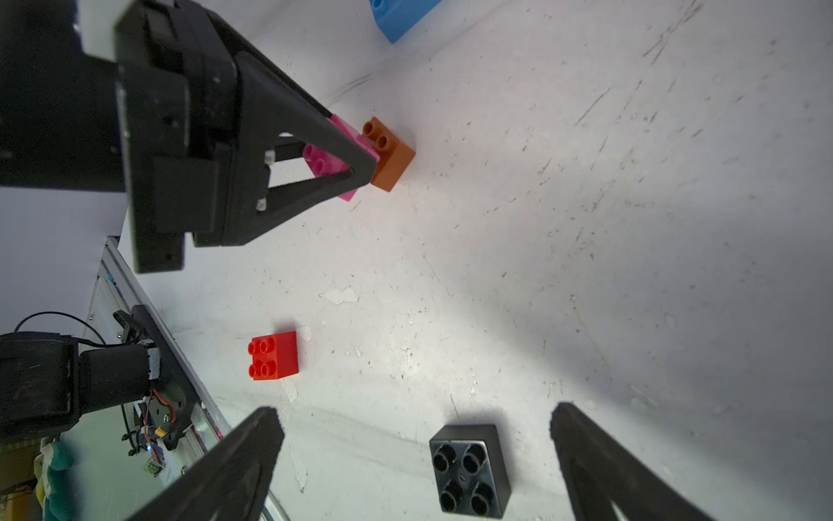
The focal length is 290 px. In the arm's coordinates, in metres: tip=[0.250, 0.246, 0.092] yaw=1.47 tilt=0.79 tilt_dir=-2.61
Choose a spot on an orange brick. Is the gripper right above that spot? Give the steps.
Orange brick: pixel (395, 153)
Going straight down, the gripper lands at: (485, 373)
Gap right in the picture: about -0.048 m
Gap up in the picture: about 0.123 m
Picture right, in the arm's axes = (cos(yaw), sin(yaw)) = (cos(1.47), sin(1.47)) = (0.101, 0.995)
Picture up, in the arm's axes = (-sin(yaw), cos(yaw)) = (-0.995, 0.101)
Move = gap right * picture right + gap up * picture up = -0.048 * (0.101, 0.995) + 0.123 * (-0.995, 0.101) = (-0.127, -0.035) m
New position = tip + move = (0.250, 0.246) + (-0.127, -0.035) = (0.123, 0.211) m
Length of the move = sqrt((-0.127)^2 + (-0.035)^2) = 0.132 m
Lined up (within 0.02 m)? 0.132 >= 0.02, so no
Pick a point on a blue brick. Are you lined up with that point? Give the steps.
Blue brick: pixel (400, 18)
Going straight down, the gripper lands at: (485, 373)
Gap right in the picture: about -0.047 m
Gap up in the picture: about 0.214 m
Picture right, in the arm's axes = (cos(yaw), sin(yaw)) = (cos(1.47), sin(1.47)) = (0.101, 0.995)
Picture up, in the arm's axes = (-sin(yaw), cos(yaw)) = (-0.995, 0.101)
Move = gap right * picture right + gap up * picture up = -0.047 * (0.101, 0.995) + 0.214 * (-0.995, 0.101) = (-0.218, -0.025) m
New position = tip + move = (0.250, 0.246) + (-0.218, -0.025) = (0.032, 0.221) m
Length of the move = sqrt((-0.218)^2 + (-0.025)^2) = 0.219 m
Lined up (within 0.02 m)? 0.219 >= 0.02, so no
